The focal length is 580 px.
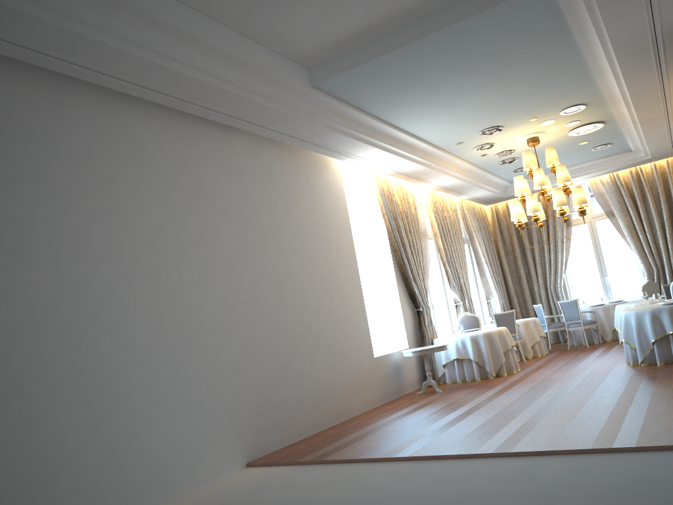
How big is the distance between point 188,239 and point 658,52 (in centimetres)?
630

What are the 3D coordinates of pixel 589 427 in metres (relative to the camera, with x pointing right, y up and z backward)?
(2.38, -1.65, -5.49)

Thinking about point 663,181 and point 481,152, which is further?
point 663,181

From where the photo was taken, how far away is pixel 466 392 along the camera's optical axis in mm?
9267

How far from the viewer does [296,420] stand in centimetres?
755

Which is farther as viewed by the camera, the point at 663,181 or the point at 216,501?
the point at 663,181

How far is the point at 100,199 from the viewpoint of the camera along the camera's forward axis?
18.8 feet

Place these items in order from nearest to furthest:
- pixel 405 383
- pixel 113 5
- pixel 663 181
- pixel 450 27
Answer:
1. pixel 113 5
2. pixel 450 27
3. pixel 405 383
4. pixel 663 181

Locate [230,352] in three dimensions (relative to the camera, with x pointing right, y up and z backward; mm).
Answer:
(-1237, -1168, -6794)

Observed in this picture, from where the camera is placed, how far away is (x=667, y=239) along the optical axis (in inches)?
559

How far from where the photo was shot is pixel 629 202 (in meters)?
14.7

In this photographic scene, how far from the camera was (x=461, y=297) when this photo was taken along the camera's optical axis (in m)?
13.4

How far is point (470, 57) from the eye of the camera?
7214 mm

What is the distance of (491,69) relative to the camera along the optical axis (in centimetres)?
769

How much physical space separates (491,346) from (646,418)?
5146 millimetres

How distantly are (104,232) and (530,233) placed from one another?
42.5ft

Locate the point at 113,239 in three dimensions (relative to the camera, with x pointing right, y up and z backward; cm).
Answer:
(-220, 13, -575)

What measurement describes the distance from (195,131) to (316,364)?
11.6ft

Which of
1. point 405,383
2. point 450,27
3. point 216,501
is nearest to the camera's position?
point 216,501

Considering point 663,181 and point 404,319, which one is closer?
point 404,319

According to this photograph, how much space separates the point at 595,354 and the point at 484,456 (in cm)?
713

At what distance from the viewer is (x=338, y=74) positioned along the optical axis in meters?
7.06

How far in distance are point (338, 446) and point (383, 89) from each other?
14.9 ft
